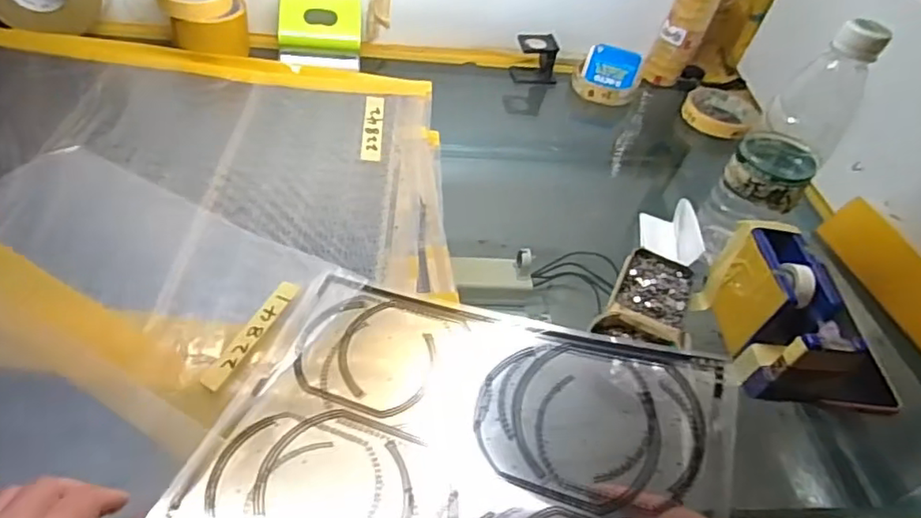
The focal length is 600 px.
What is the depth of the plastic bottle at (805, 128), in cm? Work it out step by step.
Opposite edges: (875, 21), (706, 265)
True span ≈ 25.3 cm
Span in pixels = √((875 - 706)² + (265 - 21)²) = 297 px
Distance from the camera = focal length · true span / span in pixels = 600 · 25.3 / 297 = 51.1 cm
